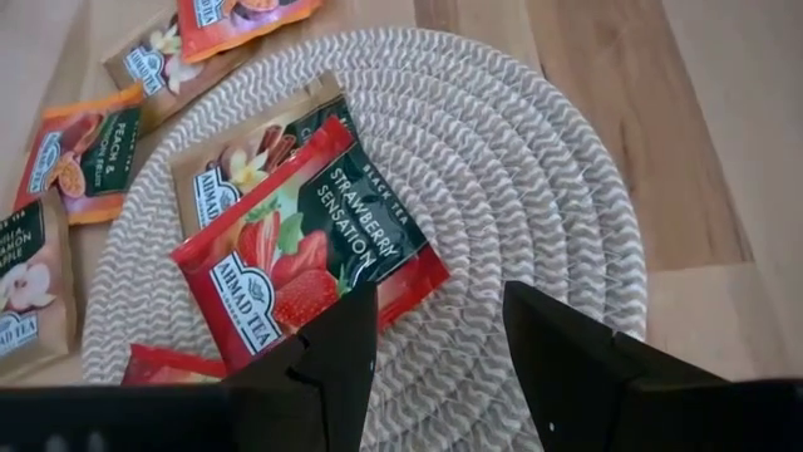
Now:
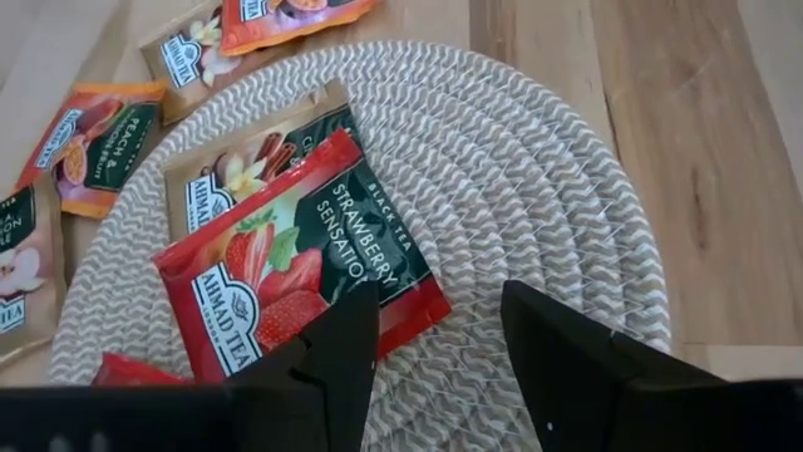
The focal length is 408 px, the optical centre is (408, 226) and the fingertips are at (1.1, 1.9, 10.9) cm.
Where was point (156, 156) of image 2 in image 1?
[157, 157]
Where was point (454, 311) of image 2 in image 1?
[452, 276]
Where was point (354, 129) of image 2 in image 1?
[349, 117]
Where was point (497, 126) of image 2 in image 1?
[479, 102]
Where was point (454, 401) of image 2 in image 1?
[458, 355]
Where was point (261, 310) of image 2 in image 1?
[276, 292]
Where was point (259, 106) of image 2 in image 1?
[251, 101]
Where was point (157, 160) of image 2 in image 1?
[159, 160]
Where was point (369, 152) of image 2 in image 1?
[362, 137]
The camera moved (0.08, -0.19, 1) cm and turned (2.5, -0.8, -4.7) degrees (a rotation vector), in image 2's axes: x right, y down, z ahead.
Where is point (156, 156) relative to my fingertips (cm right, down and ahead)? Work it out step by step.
Same point in image 1: (157, 157)
Lens distortion: small
Corrected for the turn = (157, 157) rotated by (-2.5, 0.8, 4.7) degrees = (172, 156)
Shift in x = 172 - 156 = 16 px
Pixels from centre = 172 - 408 = -236 px
Depth = (focal length * move right - pixels from centre * move ahead) / shift = (408 * 0.08 - (-236) * 1) / 16 = (32.64 - (-236)) / 16 = 268.64 / 16 = 16.8 cm
Right of the camera = (x - centre x) * depth / focal length = (156 - 408) * 16.8 / 408 = -10.4 cm
Down from the camera = (y - centre y) * depth / focal length = (156 - 226) * 16.8 / 408 = -2.9 cm
Offset = (right, down, depth) - fingertips = (-10.4, -2.9, 16.8) - (1.1, 1.9, 10.9) = (-11.5, -4.8, 5.9) cm
Is that point where the fingertips would close? no
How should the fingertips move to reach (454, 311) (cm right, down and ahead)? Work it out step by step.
Same point in image 1: (452, 276)
Lens distortion: small
Corrected for the turn = (452, 276) rotated by (-2.5, 0.8, 4.7) degrees = (453, 298)
Shift in y = 298 - 311 = -13 px
Pixels from centre = 298 - 226 = 72 px
Depth = (focal length * move down - pixels from centre * move ahead) / shift = (408 * (-0.19) - 72 * 1) / (-13) = (-77.52 - 72) / (-13) = -149.52 / (-13) = 11.5 cm
Right of the camera = (x - centre x) * depth / focal length = (454 - 408) * 11.5 / 408 = 1.3 cm
Down from the camera = (y - centre y) * depth / focal length = (311 - 226) * 11.5 / 408 = 2.4 cm
Offset = (right, down, depth) - fingertips = (1.3, 2.4, 11.5) - (1.1, 1.9, 10.9) = (0.2, 0.5, 0.6) cm
Is that point where the fingertips would close? yes
